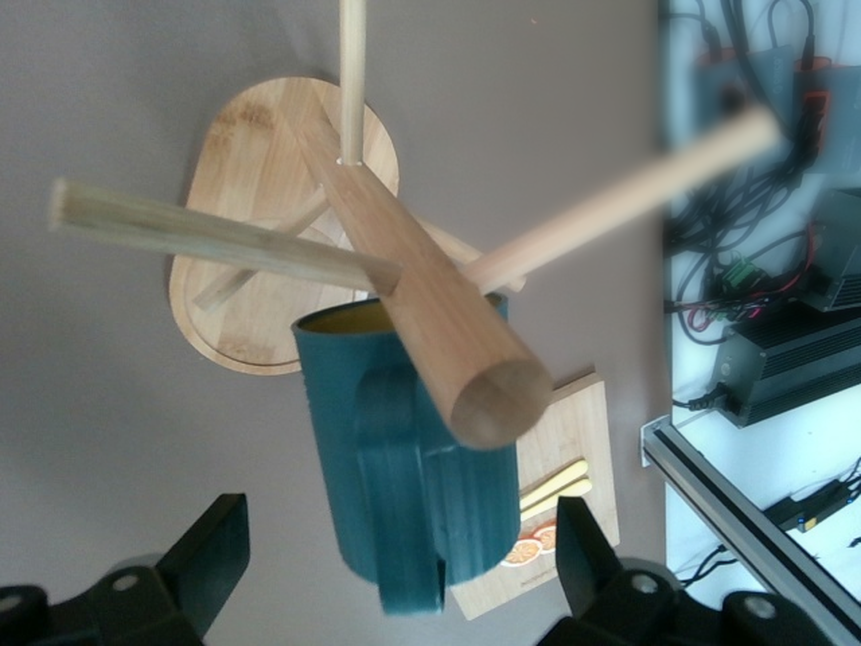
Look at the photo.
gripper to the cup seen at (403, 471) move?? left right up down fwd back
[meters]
right by 0.001, then up by 0.024, then back by 0.017
